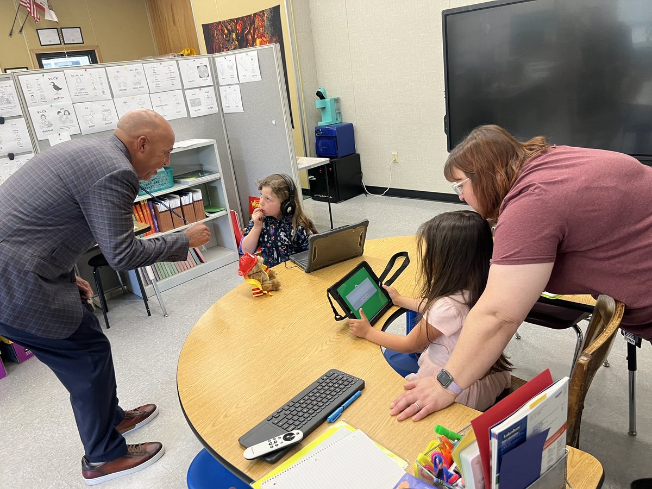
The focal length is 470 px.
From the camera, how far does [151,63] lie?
354 centimetres

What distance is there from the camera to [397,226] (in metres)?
4.32

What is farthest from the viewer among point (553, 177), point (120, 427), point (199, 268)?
point (199, 268)

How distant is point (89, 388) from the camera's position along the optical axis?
5.82 feet

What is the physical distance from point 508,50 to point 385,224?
1830mm

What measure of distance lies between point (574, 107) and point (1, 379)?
12.8ft

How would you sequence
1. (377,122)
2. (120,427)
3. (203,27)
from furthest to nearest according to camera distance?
(203,27), (377,122), (120,427)

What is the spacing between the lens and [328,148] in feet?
17.3

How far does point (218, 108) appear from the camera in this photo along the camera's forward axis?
4.06 metres

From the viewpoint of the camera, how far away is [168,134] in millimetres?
1817

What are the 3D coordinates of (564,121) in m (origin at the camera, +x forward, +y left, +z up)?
(3.03, -1.55, 0.80)

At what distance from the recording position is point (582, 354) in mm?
1006

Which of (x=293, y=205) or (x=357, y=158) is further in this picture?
(x=357, y=158)

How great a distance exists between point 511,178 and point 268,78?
2758 mm

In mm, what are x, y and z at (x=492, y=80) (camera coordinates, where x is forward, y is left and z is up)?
(3248, -1162, 1143)

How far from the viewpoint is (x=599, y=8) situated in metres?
2.74

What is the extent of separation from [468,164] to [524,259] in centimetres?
35

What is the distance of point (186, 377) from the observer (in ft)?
4.59

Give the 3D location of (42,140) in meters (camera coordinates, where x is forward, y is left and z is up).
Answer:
(3.12, 1.91, 0.69)

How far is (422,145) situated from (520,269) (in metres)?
3.88

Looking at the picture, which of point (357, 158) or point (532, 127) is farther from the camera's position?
point (357, 158)

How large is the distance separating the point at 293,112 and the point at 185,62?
1920 millimetres

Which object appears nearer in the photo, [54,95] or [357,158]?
[54,95]
